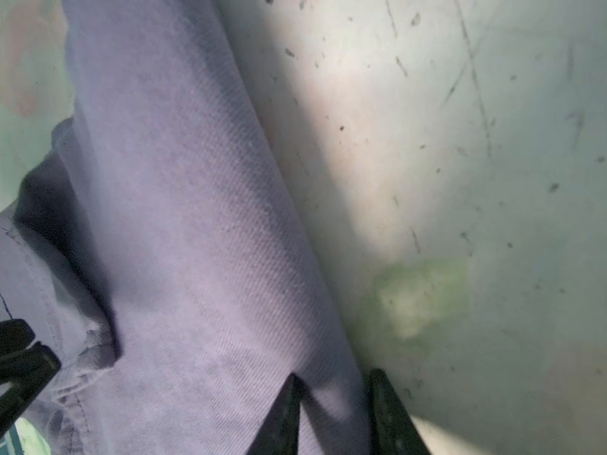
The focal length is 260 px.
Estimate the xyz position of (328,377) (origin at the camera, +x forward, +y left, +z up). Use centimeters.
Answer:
(8.3, -0.9, -4.7)

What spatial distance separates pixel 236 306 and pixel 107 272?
3.79 inches

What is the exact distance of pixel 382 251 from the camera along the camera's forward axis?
0.279 ft

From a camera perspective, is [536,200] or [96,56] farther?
[96,56]

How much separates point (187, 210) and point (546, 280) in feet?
0.367

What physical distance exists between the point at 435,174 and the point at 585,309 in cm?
4.9

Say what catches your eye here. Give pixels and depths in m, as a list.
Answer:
- cloth (181, 197): 0.096 m

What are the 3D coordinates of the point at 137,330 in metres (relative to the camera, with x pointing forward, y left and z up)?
(0.143, 0.087, -0.051)

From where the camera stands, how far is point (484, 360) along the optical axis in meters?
0.071

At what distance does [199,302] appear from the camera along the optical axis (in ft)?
0.350

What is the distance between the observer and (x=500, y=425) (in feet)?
0.233

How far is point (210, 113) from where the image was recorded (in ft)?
0.281

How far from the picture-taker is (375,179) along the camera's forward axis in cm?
8.3

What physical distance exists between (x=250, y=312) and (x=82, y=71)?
0.109m

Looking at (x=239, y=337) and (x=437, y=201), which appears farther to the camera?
(x=239, y=337)

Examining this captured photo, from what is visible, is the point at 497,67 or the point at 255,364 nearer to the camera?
the point at 497,67

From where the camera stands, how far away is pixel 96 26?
0.100 m

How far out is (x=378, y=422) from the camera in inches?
2.82
